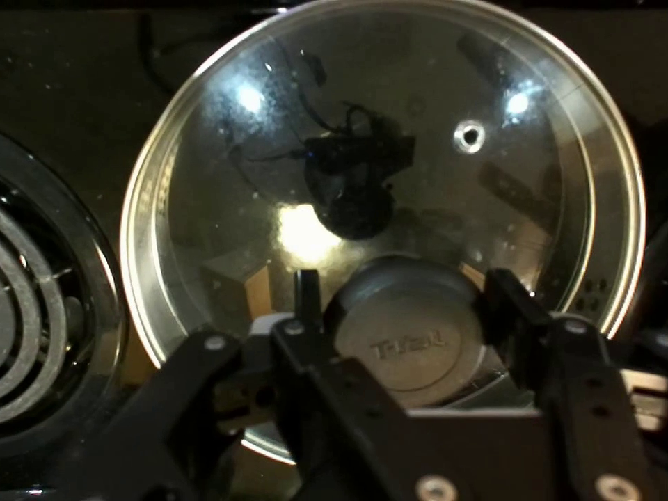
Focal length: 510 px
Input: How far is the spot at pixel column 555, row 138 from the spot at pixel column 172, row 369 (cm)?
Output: ~17.4 centimetres.
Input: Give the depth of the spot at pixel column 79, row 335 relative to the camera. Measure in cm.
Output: ~23.5 centimetres.
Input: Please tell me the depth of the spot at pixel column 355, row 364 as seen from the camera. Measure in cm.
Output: ~10.2 centimetres.
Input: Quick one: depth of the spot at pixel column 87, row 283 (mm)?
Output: ~228 millimetres.
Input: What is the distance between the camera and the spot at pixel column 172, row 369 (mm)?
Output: ~105 millimetres.
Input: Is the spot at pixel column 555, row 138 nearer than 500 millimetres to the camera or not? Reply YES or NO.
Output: YES.
